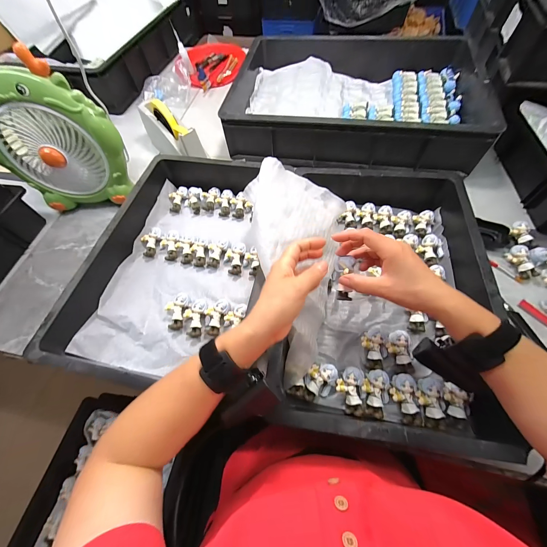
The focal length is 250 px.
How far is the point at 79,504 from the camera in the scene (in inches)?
8.21

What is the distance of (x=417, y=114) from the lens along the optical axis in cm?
59.1

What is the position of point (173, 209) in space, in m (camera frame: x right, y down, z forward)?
(-0.225, -0.143, 0.555)

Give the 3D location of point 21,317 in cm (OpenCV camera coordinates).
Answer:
(-48.9, 8.6, 48.0)

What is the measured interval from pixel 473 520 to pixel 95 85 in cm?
106.7

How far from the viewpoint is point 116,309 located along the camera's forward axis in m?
0.439

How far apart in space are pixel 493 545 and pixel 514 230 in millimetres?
501

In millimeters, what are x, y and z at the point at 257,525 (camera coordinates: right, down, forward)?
(-13, 199, 195)

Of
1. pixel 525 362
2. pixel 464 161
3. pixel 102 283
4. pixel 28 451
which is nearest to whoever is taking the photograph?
pixel 525 362

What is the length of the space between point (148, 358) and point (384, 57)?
0.921m

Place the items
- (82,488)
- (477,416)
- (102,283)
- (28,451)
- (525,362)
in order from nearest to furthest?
(82,488) → (525,362) → (477,416) → (102,283) → (28,451)

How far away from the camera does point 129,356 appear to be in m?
0.411

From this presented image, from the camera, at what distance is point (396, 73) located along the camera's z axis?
0.676 m

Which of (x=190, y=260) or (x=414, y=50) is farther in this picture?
(x=414, y=50)

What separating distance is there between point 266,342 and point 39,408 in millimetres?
2086

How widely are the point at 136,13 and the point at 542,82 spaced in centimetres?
122.8

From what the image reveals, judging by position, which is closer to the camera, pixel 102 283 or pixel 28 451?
pixel 102 283

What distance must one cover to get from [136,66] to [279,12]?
134.8 cm

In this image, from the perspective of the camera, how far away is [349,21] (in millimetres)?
1407

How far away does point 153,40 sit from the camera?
81.7 centimetres

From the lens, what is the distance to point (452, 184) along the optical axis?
0.455 metres

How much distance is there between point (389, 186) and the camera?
526 mm
